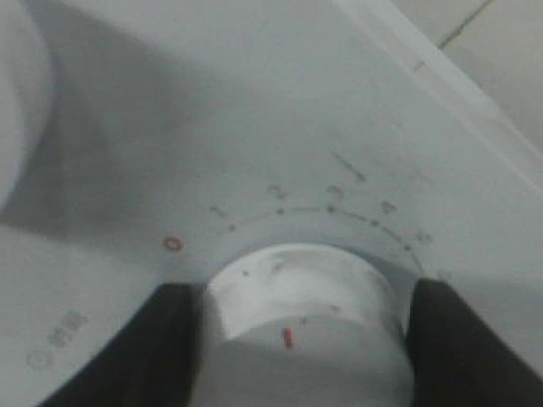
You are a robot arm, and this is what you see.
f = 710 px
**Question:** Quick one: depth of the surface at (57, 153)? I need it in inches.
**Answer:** 4.2 inches.

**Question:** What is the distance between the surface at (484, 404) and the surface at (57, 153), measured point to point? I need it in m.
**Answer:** 0.068 metres.

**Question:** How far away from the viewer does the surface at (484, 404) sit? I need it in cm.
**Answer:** 8.5 centimetres.

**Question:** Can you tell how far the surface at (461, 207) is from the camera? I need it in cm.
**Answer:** 11.8 centimetres.

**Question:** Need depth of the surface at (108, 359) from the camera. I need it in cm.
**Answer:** 9.2 centimetres.

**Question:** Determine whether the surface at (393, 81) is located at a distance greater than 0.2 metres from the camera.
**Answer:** No.

